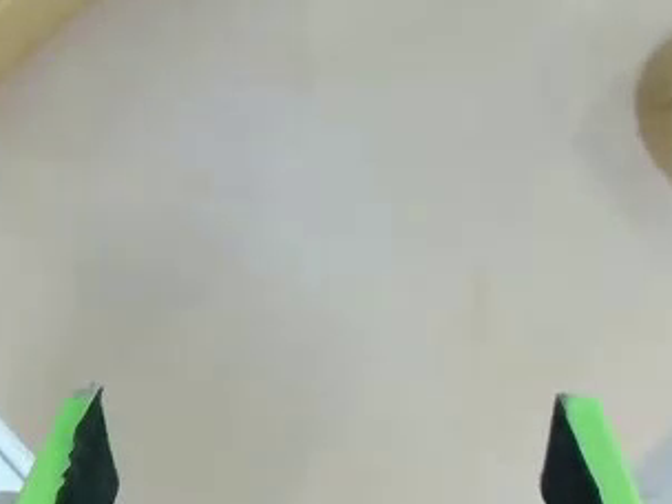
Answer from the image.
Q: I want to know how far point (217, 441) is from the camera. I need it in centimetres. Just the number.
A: 47.3
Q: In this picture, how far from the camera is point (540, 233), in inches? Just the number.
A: 20.2
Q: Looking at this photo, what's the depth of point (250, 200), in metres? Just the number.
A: 0.472
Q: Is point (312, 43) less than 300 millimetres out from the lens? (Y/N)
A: N.
